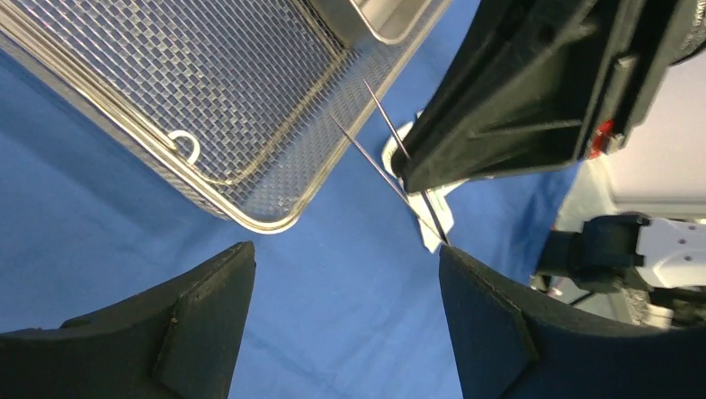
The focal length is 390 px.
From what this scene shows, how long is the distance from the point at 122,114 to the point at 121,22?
0.095 m

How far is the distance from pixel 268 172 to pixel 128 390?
0.747ft

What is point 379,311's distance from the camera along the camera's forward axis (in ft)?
1.191

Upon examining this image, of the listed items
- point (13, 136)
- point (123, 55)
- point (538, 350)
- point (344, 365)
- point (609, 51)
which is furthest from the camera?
point (344, 365)

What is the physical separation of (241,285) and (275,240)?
163 millimetres

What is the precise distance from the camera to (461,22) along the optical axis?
1.462 ft

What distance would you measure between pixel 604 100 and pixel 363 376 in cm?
29.4

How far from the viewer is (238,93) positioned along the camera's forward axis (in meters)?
0.273

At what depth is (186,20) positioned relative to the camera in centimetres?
25.1

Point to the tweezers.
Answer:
[383,172]

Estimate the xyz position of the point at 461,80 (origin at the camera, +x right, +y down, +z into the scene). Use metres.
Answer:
(0.048, -0.052, 0.171)

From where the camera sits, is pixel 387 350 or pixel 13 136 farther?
pixel 387 350

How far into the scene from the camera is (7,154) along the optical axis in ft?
0.638

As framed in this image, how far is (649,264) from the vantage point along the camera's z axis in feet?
1.333

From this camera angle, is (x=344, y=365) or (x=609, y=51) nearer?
(x=609, y=51)

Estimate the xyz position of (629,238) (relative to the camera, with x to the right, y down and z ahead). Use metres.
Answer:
(0.311, 0.044, 0.435)

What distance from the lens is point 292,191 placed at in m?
0.245

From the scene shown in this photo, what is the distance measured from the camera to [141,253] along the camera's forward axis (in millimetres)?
234
